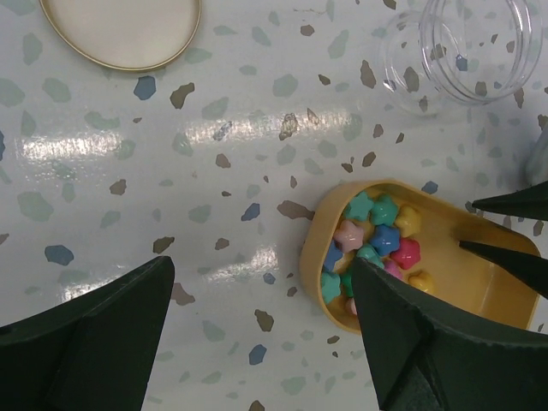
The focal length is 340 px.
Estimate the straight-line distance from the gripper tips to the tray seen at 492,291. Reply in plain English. Distance from the claw tips to the tray seen at 492,291 is estimated at 24.5 centimeters.
